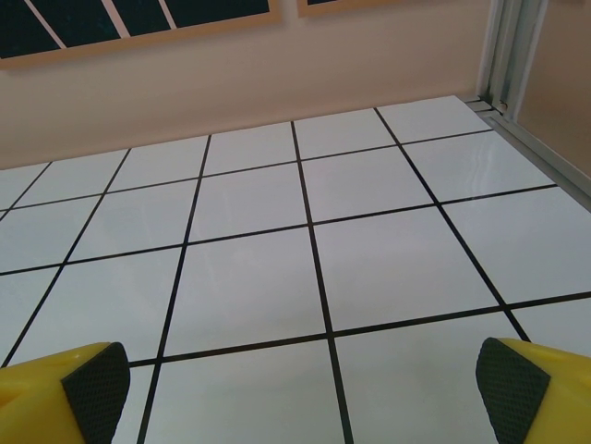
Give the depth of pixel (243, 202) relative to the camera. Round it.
13 in
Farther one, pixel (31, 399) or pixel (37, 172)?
pixel (37, 172)
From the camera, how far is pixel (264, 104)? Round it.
18 in
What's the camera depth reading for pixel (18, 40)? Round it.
16 in
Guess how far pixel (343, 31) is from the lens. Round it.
16 in
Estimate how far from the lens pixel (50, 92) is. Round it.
17 in
